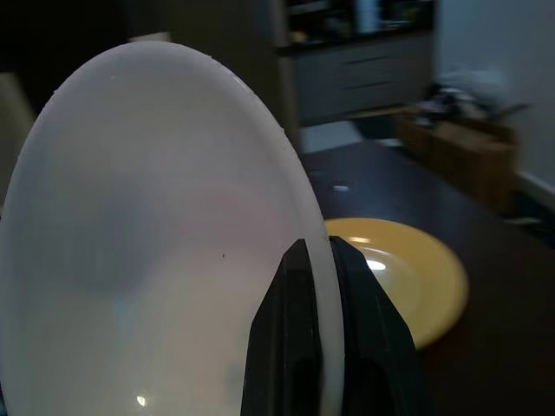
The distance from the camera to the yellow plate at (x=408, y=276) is 34.4 cm.
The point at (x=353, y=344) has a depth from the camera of 6.6 cm.
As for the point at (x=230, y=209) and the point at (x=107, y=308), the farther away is the point at (x=107, y=308).
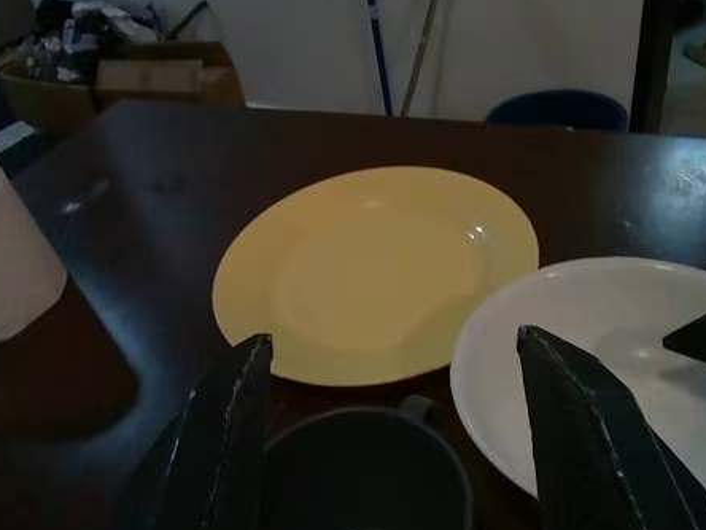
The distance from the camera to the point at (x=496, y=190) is 49.2 cm.
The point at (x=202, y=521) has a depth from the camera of 6.6 cm.
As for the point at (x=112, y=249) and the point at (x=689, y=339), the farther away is the point at (x=112, y=249).
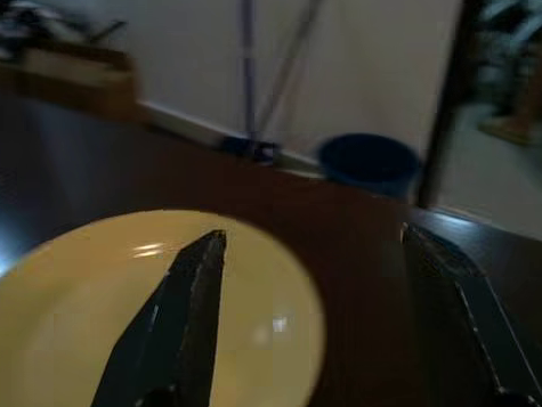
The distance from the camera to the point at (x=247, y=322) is 28.9 cm.
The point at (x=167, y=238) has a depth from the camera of 34.6 cm.
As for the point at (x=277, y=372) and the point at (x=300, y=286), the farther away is the point at (x=300, y=286).
